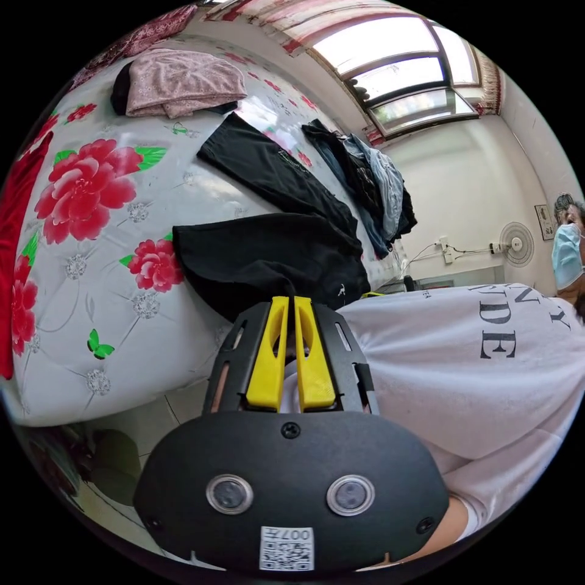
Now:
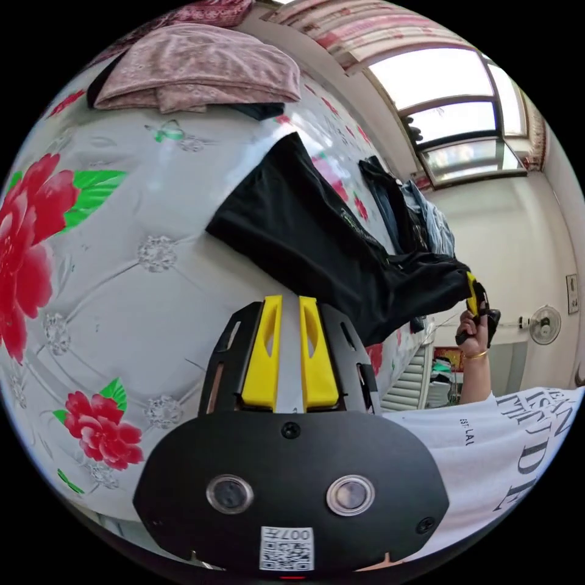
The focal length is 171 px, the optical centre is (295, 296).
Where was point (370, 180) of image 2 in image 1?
[312, 138]
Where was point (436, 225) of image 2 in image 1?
[380, 165]
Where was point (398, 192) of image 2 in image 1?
[339, 144]
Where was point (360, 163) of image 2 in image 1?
[302, 127]
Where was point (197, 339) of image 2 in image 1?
[217, 214]
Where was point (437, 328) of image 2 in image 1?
[410, 263]
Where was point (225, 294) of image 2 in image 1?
[227, 197]
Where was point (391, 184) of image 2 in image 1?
[332, 138]
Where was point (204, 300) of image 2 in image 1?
[217, 199]
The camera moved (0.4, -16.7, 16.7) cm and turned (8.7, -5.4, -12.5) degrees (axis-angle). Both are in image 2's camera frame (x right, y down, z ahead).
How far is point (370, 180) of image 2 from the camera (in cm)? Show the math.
In image 1: (312, 138)
Lens distortion: too large to triangulate
Depth ≈ 56.0 cm
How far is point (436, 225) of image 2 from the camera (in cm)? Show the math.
In image 1: (380, 165)
Lens distortion: too large to triangulate
Depth ≈ 70.8 cm
